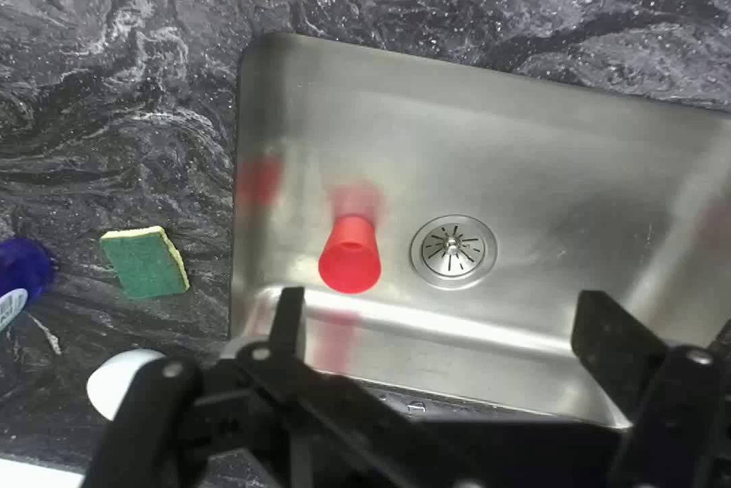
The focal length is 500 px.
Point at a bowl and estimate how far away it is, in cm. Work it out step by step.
Location: (113, 383)
Endpoints: (94, 407), (140, 349)
Size in the image = √((140 - 94)² + (407 - 349)²) = 74 px
Physical size ≈ 9.5 cm
Distance = focal length · physical size / size in the image = 500 · 9.5 / 74 = 64.2 cm
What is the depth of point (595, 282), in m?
0.677
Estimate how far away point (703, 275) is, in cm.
63.3
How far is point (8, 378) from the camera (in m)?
0.684
